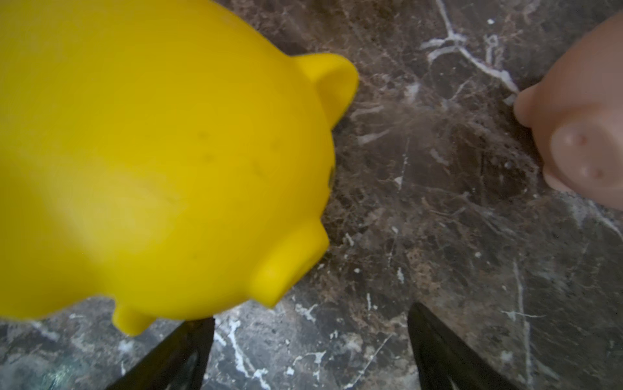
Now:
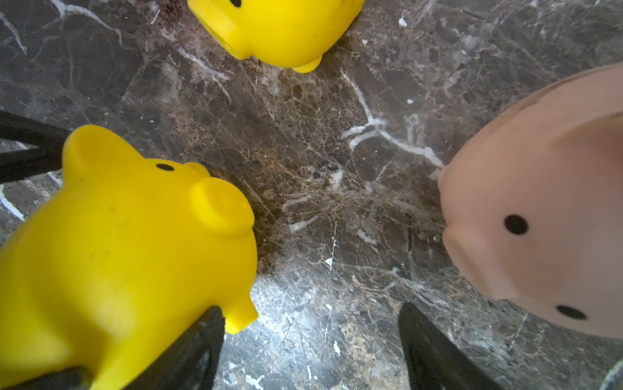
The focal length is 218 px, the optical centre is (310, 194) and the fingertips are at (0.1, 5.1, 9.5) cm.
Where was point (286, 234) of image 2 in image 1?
[353, 146]
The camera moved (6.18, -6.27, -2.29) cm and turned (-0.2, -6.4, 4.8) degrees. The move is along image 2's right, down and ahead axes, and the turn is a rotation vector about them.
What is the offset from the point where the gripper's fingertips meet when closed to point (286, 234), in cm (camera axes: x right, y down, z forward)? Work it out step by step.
In image 1: (353, 146)
Lens distortion: small
Corrected for the turn = (353, 146) rotated by (0.2, 6.4, -4.8) degrees = (375, 139)
Shift in y = 139 - 234 = -95 px
Pixels from centre = 139 - 194 = -55 px
Depth = (focal length * move down - pixels from centre * move ahead) / shift = (218 * (-6.27) - (-55) * (-2.29)) / (-95) = (-1366.86 - 125.95) / (-95) = -1492.81 / (-95) = 15.7 cm
Right of the camera ~ -1.7 cm
Down from the camera ~ 2.7 cm
From the fingertips = (right, down, depth) - fingertips = (-1.7, 2.7, 15.7) - (0.1, 5.1, 9.5) = (-1.8, -2.4, 6.2) cm
Between the fingers? no
